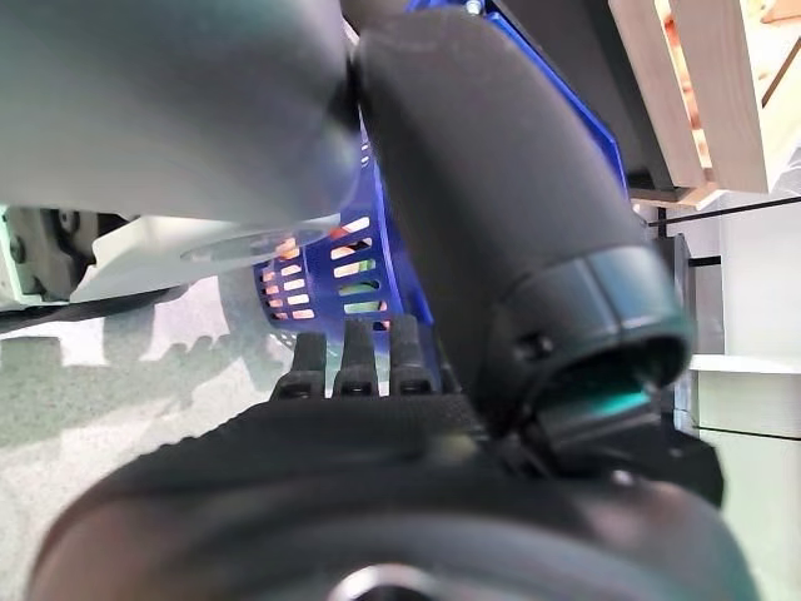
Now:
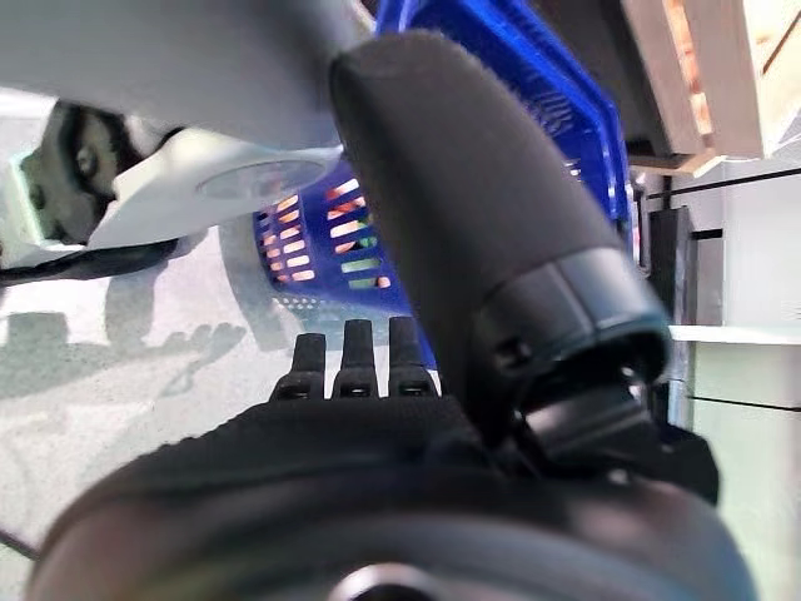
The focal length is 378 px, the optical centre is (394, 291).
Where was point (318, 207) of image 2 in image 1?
[322, 244]
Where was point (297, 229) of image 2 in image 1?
[298, 267]
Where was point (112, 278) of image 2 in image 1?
[104, 318]
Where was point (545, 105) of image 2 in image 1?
hidden
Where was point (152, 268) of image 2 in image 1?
[145, 308]
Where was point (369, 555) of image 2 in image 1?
on the gripper
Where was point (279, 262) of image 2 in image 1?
[279, 299]
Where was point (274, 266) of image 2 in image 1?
[273, 302]
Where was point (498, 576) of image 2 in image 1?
on the gripper
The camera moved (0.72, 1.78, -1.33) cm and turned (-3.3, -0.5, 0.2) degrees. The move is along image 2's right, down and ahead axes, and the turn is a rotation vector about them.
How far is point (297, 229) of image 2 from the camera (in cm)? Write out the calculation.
In image 1: (298, 267)
Lens distortion: small
With the camera's turn undone = (298, 267) rotated by (3.3, 0.5, -0.2) degrees = (301, 245)
Shift in y = 245 - 229 = 16 px
Pixels from centre = 245 - 291 = -46 px
Depth = (focal length * move down - pixels from centre * move ahead) / shift = (378 * 1.78 - (-46) * (-1.33)) / 16 = (672.84 - 61.18) / 16 = 611.66 / 16 = 38.2 cm
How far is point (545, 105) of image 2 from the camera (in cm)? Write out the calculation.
In image 1: hidden, so can't triangulate
Estimated depth ≈ 45.6 cm
